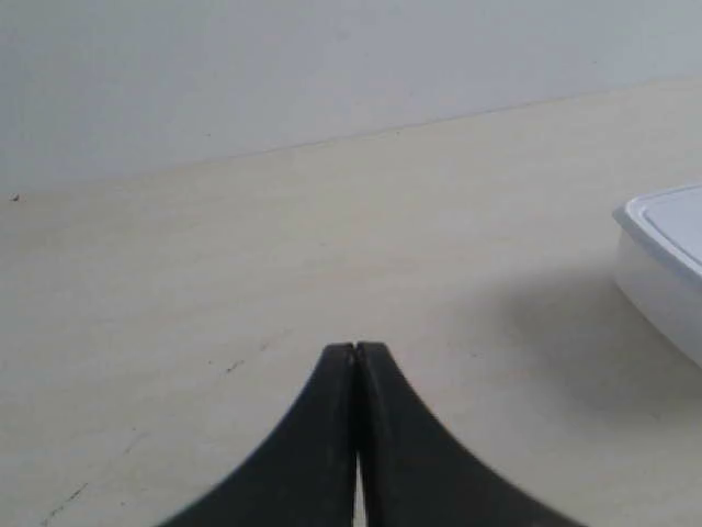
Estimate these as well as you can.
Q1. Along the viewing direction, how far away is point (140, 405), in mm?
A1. 352mm

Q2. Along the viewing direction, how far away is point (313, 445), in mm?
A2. 77mm

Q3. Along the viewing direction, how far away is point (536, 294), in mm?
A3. 401mm

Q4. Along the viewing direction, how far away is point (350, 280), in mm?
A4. 437mm

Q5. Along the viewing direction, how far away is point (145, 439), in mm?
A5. 329mm

